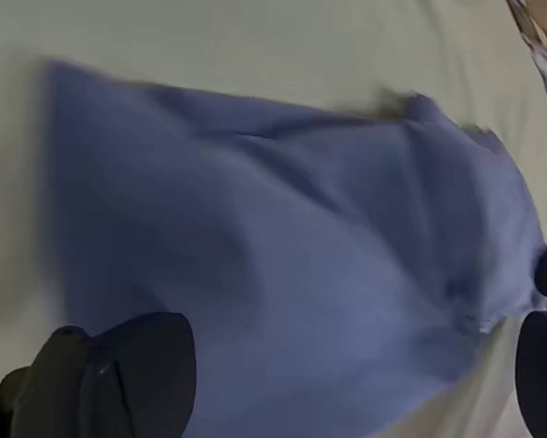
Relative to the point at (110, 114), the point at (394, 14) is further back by 16 centimeters.
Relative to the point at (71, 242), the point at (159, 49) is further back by 3 centimeters.
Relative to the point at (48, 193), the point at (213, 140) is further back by 4 centimeters.
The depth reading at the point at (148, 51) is 16 centimeters.
